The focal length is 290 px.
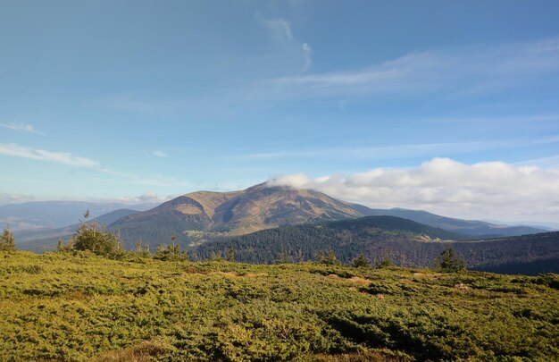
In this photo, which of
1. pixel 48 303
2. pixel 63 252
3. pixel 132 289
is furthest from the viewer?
pixel 63 252

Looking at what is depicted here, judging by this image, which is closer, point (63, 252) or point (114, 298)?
point (114, 298)

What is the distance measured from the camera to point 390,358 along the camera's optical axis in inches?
446

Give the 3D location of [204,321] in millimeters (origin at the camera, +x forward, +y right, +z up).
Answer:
(16016, -4187, -7872)

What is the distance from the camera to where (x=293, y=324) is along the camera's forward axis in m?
13.9

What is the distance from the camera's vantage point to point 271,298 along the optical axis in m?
22.1

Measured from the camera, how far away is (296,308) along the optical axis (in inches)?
691

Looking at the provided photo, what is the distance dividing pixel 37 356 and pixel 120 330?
371 cm

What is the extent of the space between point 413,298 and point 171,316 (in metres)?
18.4

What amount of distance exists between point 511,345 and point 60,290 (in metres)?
27.8

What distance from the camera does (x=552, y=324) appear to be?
44.9 ft

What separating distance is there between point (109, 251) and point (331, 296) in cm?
6802

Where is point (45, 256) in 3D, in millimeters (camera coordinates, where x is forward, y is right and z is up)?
(38906, -31975, -10354)

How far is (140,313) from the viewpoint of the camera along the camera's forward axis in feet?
59.1

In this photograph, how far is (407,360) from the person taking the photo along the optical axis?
1125 centimetres

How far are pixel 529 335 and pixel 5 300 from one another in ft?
98.0

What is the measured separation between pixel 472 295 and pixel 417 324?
16122 mm

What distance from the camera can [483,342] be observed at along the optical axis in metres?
11.4

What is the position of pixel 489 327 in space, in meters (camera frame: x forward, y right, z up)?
(12.95, 9.54, -6.65)

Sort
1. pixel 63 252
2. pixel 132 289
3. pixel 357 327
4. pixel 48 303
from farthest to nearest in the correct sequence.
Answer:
1. pixel 63 252
2. pixel 132 289
3. pixel 48 303
4. pixel 357 327

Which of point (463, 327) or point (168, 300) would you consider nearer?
point (463, 327)

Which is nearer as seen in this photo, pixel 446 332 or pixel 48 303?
pixel 446 332

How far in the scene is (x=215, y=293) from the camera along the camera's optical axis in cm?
2377
